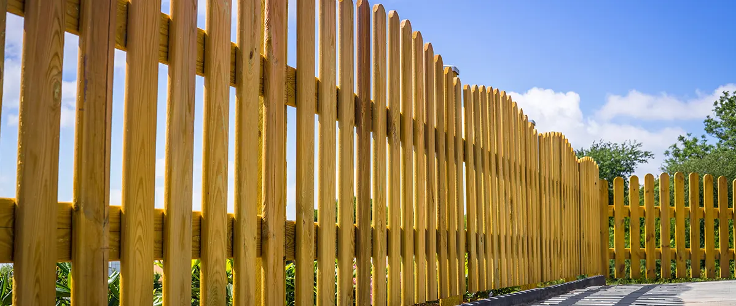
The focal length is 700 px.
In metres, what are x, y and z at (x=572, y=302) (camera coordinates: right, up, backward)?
(1.78, -1.31, -6.10)

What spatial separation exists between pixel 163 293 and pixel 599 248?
897 cm

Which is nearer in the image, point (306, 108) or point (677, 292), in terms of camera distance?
point (306, 108)

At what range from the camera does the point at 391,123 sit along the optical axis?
387 centimetres

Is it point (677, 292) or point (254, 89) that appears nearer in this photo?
point (254, 89)

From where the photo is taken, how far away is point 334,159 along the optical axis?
129 inches

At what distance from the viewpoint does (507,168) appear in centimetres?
607

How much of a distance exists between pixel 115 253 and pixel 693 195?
32.4ft

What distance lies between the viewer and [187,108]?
240 cm

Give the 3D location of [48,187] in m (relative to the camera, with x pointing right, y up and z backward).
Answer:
(-0.89, -0.10, -1.96)

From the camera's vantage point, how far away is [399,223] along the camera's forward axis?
3.88m

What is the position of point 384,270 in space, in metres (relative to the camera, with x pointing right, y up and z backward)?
(0.09, -0.62, -3.70)

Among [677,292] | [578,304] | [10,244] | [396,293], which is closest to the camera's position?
[10,244]

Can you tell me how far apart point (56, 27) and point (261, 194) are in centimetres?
107

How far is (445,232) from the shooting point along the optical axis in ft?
14.9

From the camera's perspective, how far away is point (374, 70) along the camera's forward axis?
3.75 meters

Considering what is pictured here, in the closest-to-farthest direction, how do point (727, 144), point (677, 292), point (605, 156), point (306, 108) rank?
point (306, 108) < point (677, 292) < point (605, 156) < point (727, 144)

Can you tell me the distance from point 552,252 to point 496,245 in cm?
225

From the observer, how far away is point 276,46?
2908mm

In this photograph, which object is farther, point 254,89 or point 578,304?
point 578,304

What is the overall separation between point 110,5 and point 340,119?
1.41 m

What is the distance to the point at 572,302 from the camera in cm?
609

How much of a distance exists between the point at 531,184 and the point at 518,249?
33.7 inches
